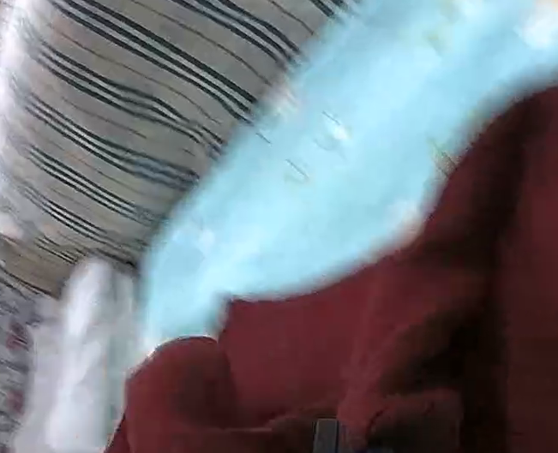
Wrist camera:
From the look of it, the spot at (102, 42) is 510 mm from the camera.
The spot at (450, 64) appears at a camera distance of 320 mm.
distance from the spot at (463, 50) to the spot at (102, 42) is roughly 369 mm
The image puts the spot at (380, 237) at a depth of 329 mm.
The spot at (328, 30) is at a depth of 458 mm.
